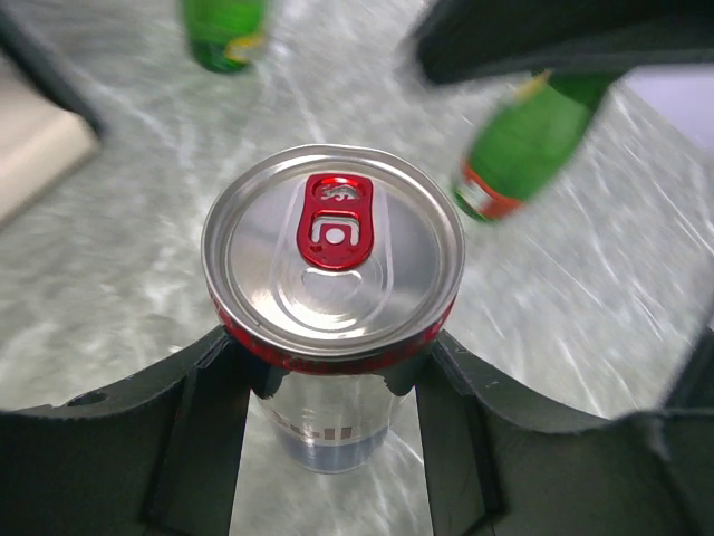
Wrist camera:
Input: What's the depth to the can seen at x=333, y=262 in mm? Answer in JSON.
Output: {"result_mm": 85}
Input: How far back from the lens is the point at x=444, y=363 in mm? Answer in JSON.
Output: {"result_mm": 101}
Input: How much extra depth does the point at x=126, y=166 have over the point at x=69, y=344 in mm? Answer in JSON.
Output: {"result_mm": 57}
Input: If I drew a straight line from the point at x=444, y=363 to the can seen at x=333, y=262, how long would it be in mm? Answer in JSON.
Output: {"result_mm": 38}
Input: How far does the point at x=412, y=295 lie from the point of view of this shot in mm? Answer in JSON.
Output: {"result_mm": 85}
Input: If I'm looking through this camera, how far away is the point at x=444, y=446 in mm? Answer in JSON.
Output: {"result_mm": 97}
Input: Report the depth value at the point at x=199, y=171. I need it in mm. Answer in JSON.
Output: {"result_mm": 313}
